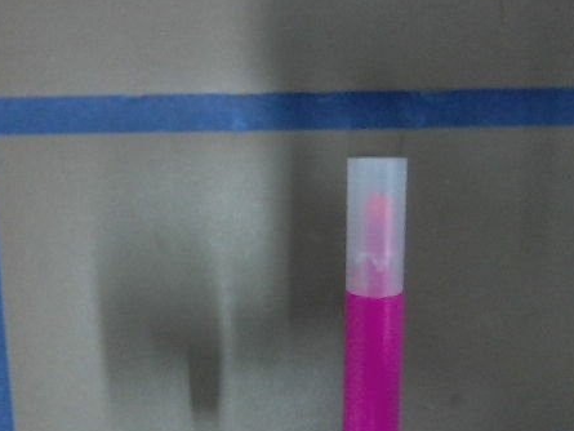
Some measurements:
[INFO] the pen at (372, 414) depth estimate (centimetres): 16.9
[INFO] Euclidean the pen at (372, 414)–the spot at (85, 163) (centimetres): 10.6
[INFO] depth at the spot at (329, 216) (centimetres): 16.6
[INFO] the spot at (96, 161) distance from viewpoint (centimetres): 16.7
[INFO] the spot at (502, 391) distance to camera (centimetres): 16.9
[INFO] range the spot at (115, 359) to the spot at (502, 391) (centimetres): 11.2
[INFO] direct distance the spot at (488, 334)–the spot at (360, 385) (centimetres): 3.9
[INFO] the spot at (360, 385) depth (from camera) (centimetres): 16.8
